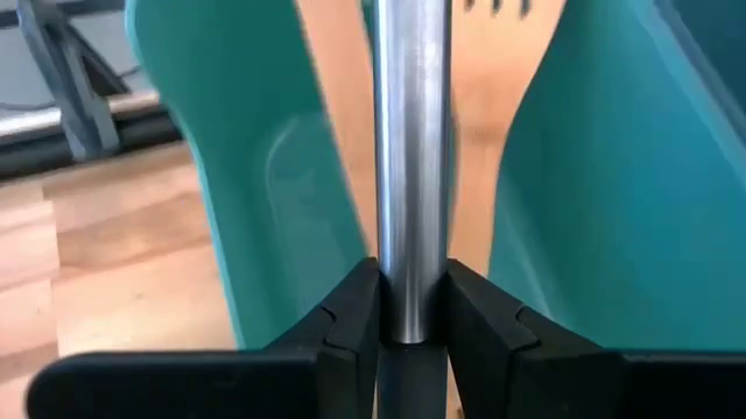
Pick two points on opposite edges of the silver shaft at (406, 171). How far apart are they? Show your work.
Actual size ≈ 1.6 cm
Edges: (378, 171), (445, 171)
Apparent size = 445 - 378 = 67 px
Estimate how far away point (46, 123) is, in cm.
21.3
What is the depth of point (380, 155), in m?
0.090
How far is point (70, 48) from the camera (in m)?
0.217
